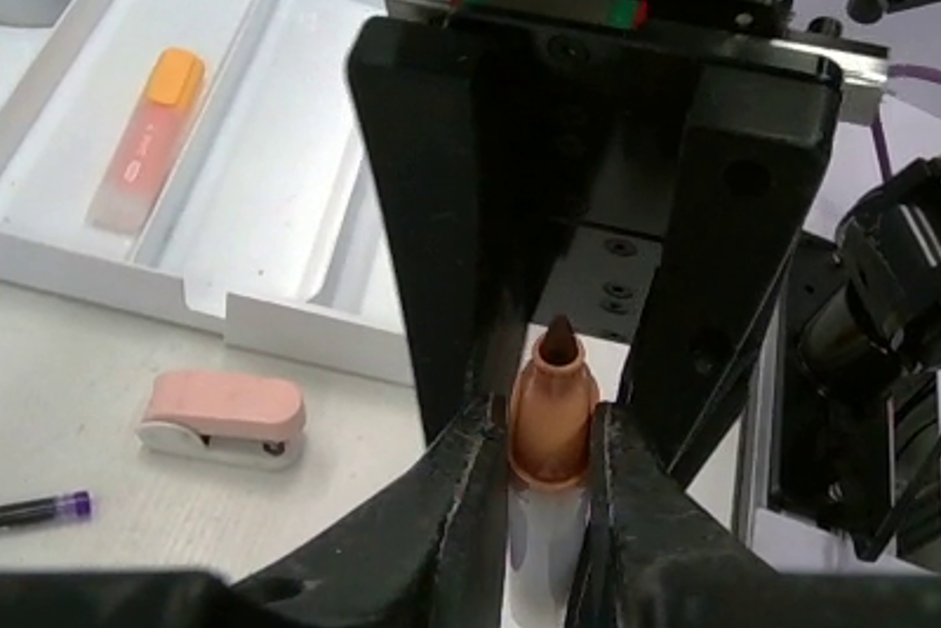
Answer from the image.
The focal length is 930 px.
Figure out the distance from the fingertips to the orange marker near [554, 393]. I need it in millimeters.
=> 17 millimeters
Depth reading at the black pen?
A: 360 millimeters
B: 740 millimeters
=> A
Relative to the gripper, how far over to the left or right is the black pen?
A: 201 millimeters to the right
B: 201 millimeters to the left
=> B
